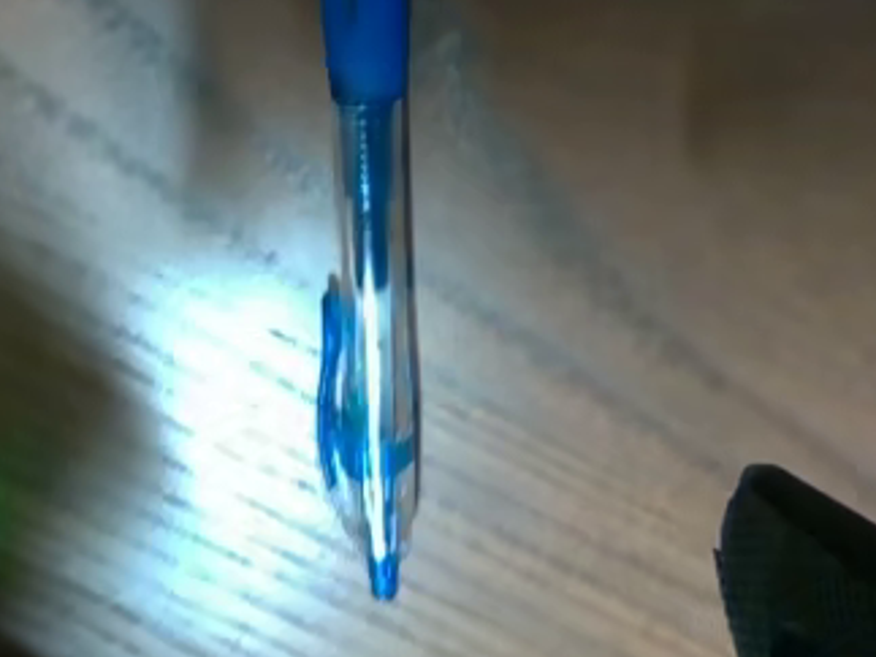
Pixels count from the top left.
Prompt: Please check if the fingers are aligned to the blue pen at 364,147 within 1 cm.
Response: nope

